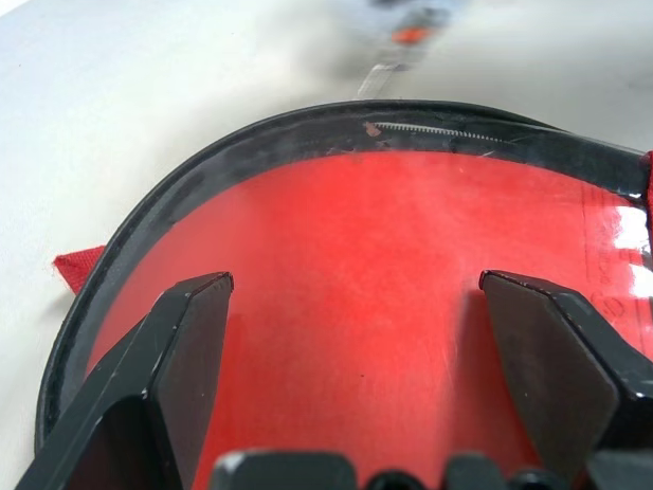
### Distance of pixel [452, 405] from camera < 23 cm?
yes

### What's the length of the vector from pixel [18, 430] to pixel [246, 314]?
6.5 cm

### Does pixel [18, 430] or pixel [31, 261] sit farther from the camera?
pixel [31, 261]

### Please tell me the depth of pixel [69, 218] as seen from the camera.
15.8 cm

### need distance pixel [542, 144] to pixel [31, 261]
18.0 cm

